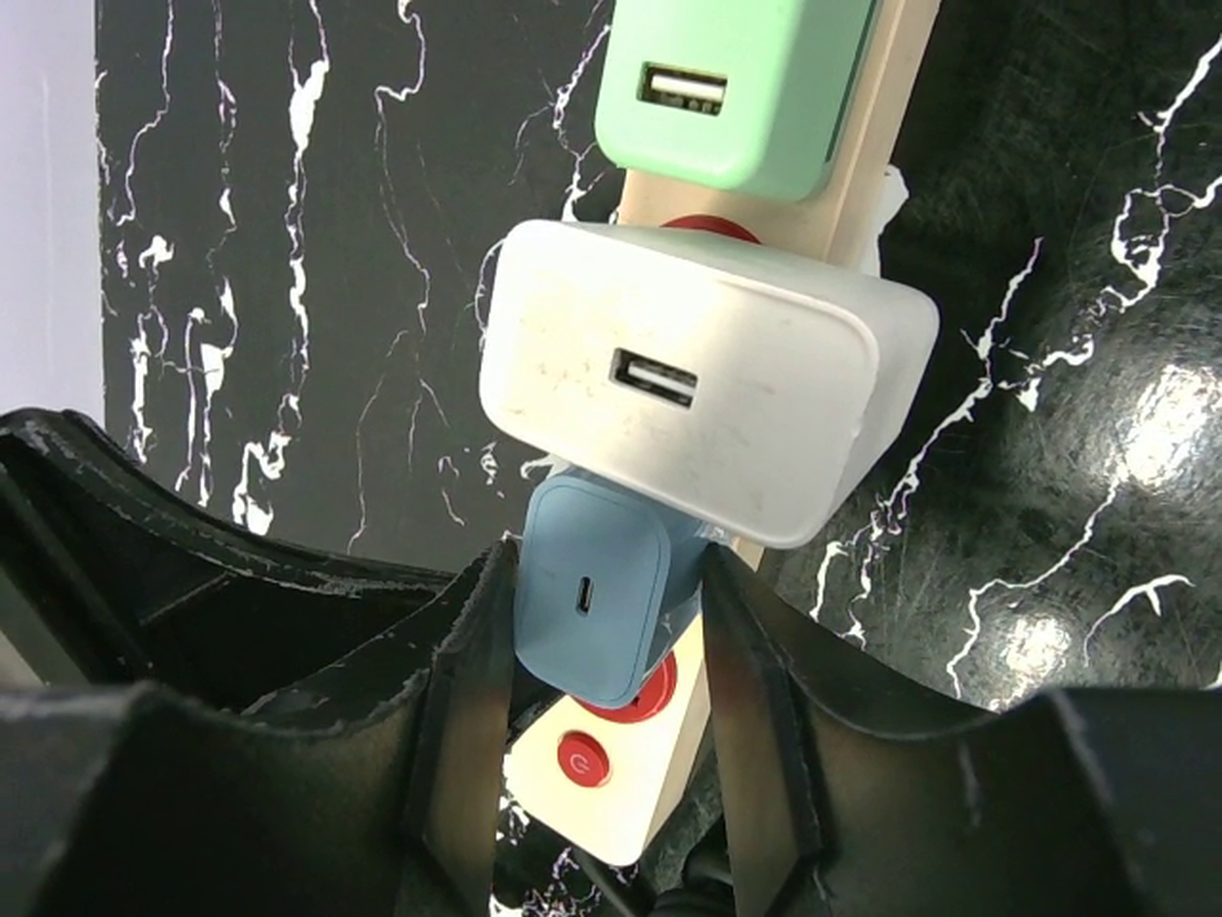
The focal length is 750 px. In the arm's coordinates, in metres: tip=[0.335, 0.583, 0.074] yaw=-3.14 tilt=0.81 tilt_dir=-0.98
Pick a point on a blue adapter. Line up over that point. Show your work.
Blue adapter: at (602, 595)
Where the gripper would land: (609, 564)
Offset right in the image ~ 0.009 m
Offset up in the image ~ 0.001 m
Image right, in the arm's axes = (cos(yaw), sin(yaw)) = (cos(-3.14), sin(-3.14)) = (-1.000, -0.002)
Image up, in the arm's axes = (-sin(yaw), cos(yaw)) = (0.002, -1.000)
Move = offset right * image right + offset up * image up = 0.009 * (-1.000, -0.002) + 0.001 * (0.002, -1.000) = (-0.009, -0.001) m
New position = tip + move = (0.335, 0.583) + (-0.009, -0.001) = (0.326, 0.582) m
Length of the move = sqrt((-0.009)**2 + (-0.001)**2) = 0.009 m
Lined up already (within 0.02 m)? 0.009 < 0.02, so yes
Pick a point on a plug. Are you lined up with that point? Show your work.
Plug: at (707, 383)
Where the gripper would land: (609, 564)
Offset right in the image ~ 0.036 m
Offset up in the image ~ 0.042 m
Image right, in the arm's axes = (cos(yaw), sin(yaw)) = (cos(-3.14), sin(-3.14)) = (-1.000, -0.002)
Image up, in the arm's axes = (-sin(yaw), cos(yaw)) = (0.002, -1.000)
Move = offset right * image right + offset up * image up = 0.036 * (-1.000, -0.002) + 0.042 * (0.002, -1.000) = (-0.036, -0.042) m
New position = tip + move = (0.335, 0.583) + (-0.036, -0.042) = (0.299, 0.541) m
Length of the move = sqrt((-0.036)**2 + (-0.042)**2) = 0.055 m
Lined up (within 0.02 m)? 0.055 >= 0.02, so no
